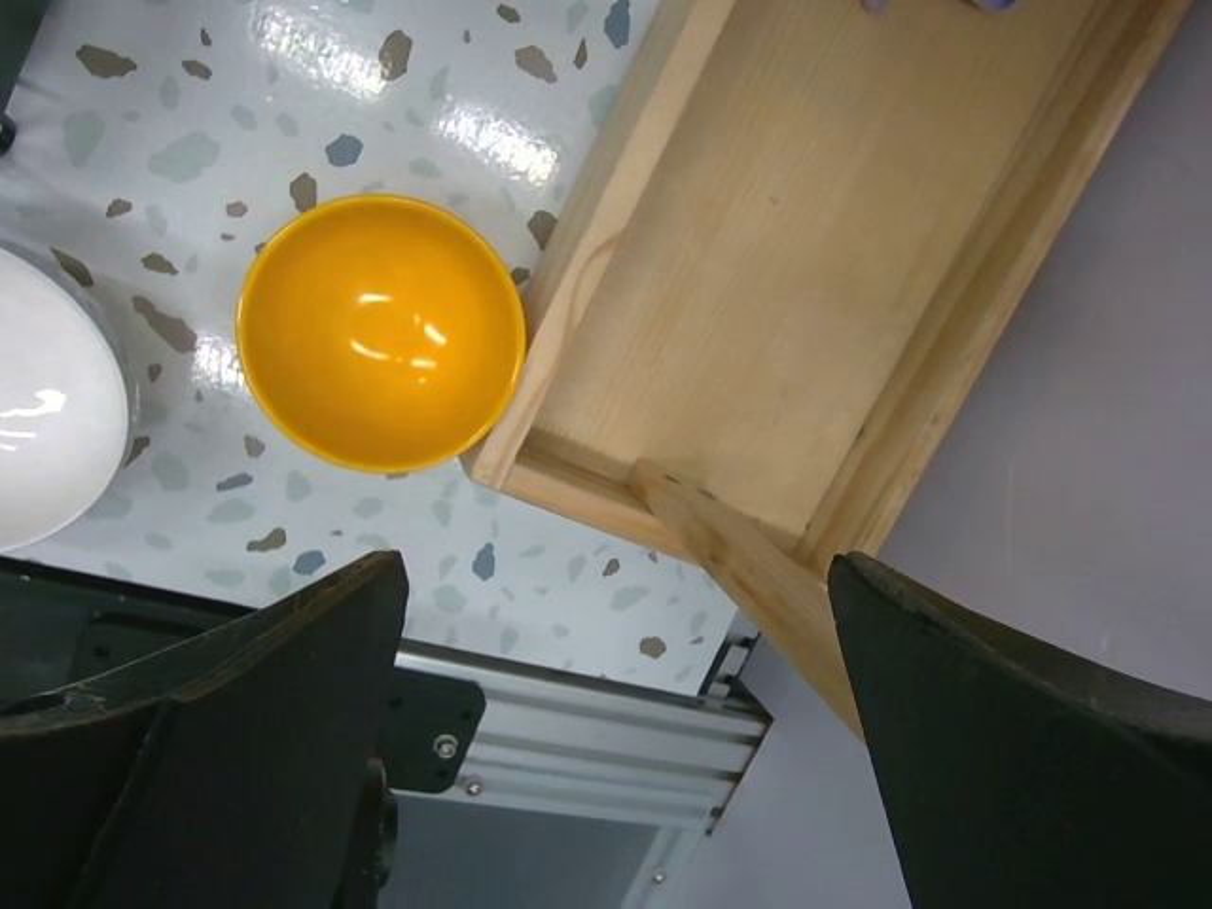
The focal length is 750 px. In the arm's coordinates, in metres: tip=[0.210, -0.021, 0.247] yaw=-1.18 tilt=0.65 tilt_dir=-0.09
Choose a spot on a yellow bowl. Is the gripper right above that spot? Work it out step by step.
Yellow bowl: at (381, 330)
Going straight down, the gripper lands at: (468, 373)
Offset right in the picture ~ -0.035 m
Offset up in the picture ~ 0.020 m
Picture right, in the arm's axes = (cos(yaw), sin(yaw)) = (cos(-1.18), sin(-1.18)) = (0.381, -0.925)
Picture up, in the arm's axes = (-sin(yaw), cos(yaw)) = (0.925, 0.381)
Move = offset right * picture right + offset up * picture up = -0.035 * (0.381, -0.925) + 0.020 * (0.925, 0.381) = (0.005, 0.040) m
New position = tip + move = (0.210, -0.021) + (0.005, 0.040) = (0.215, 0.019) m
Length of the move = sqrt(0.005**2 + 0.040**2) = 0.040 m
Lined up (within 0.02 m)? 0.040 >= 0.02, so no
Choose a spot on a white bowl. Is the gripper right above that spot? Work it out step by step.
White bowl: at (65, 392)
Going straight down, the gripper lands at: (468, 373)
Offset right in the picture ~ -0.167 m
Offset up in the picture ~ -0.005 m
Picture right, in the arm's axes = (cos(yaw), sin(yaw)) = (cos(-1.18), sin(-1.18)) = (0.381, -0.925)
Picture up, in the arm's axes = (-sin(yaw), cos(yaw)) = (0.925, 0.381)
Move = offset right * picture right + offset up * picture up = -0.167 * (0.381, -0.925) + (-0.005) * (0.925, 0.381) = (-0.068, 0.153) m
New position = tip + move = (0.210, -0.021) + (-0.068, 0.153) = (0.142, 0.132) m
Length of the move = sqrt((-0.068)**2 + 0.153**2) = 0.167 m
Lined up (within 0.02 m)? 0.167 >= 0.02, so no
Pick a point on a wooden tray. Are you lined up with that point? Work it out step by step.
Wooden tray: at (826, 194)
Going straight down, the gripper lands at: (468, 373)
Offset right in the picture ~ 0.199 m
Offset up in the picture ~ 0.080 m
Picture right, in the arm's axes = (cos(yaw), sin(yaw)) = (cos(-1.18), sin(-1.18)) = (0.381, -0.925)
Picture up, in the arm's axes = (-sin(yaw), cos(yaw)) = (0.925, 0.381)
Move = offset right * picture right + offset up * picture up = 0.199 * (0.381, -0.925) + 0.080 * (0.925, 0.381) = (0.150, -0.154) m
New position = tip + move = (0.210, -0.021) + (0.150, -0.154) = (0.360, -0.175) m
Length of the move = sqrt(0.150**2 + (-0.154)**2) = 0.215 m
Lined up (within 0.02 m)? 0.215 >= 0.02, so no
